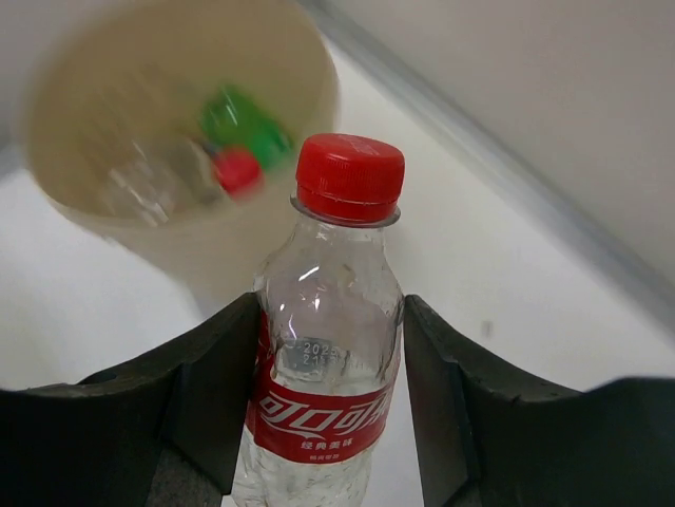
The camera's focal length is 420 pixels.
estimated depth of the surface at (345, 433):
4.8 inches
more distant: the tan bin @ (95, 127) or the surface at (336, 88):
The tan bin @ (95, 127)
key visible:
False
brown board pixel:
Not found
